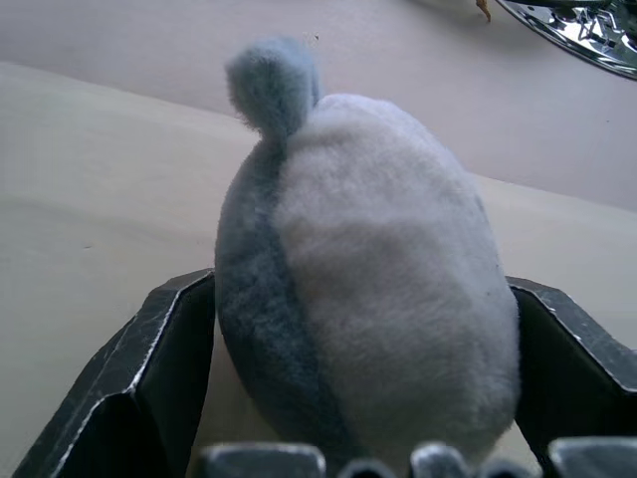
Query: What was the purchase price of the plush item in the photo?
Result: The purchase price cannot be determined from the photo.
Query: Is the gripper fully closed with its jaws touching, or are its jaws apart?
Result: The jaws are apart, with one on each side of the plush item.
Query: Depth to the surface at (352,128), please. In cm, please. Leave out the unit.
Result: 7.8
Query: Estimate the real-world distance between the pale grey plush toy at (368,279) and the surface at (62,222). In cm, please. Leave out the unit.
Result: 9.2
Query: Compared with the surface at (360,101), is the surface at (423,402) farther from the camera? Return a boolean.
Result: false
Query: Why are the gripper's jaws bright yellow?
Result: The gripper's jaws are not bright yellow; they are black or dark grey.
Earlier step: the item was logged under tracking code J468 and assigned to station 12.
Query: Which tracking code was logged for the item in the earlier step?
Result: Tracking code J468.
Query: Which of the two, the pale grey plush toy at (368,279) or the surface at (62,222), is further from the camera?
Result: surface at (62,222)
